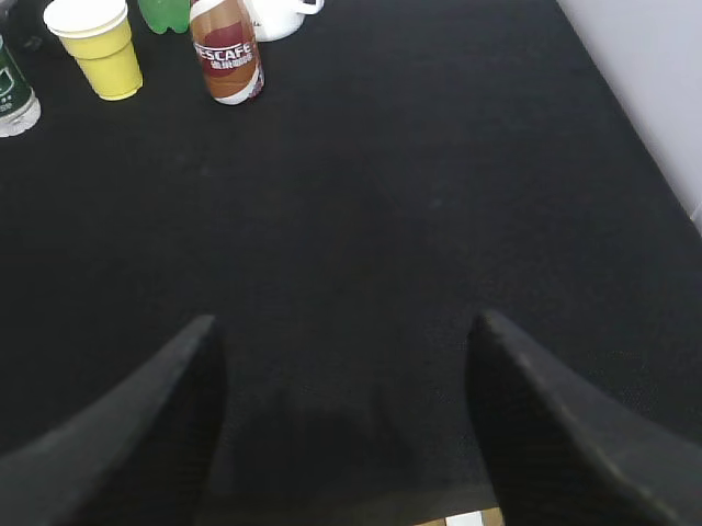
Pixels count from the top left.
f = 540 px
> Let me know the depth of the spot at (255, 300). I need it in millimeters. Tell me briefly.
The camera sees the spot at (255, 300) at a depth of 376 millimeters.
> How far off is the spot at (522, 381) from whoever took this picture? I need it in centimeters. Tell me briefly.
The z-distance from the camera to the spot at (522, 381) is 9.0 centimeters.
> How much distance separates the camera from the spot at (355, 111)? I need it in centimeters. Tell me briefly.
In camera coordinates, the spot at (355, 111) has a depth of 47.8 centimeters.
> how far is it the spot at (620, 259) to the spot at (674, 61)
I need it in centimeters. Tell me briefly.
Taking depth into account, the spot at (620, 259) and the spot at (674, 61) are 18.9 centimeters apart.
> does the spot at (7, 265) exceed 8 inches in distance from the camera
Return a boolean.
true
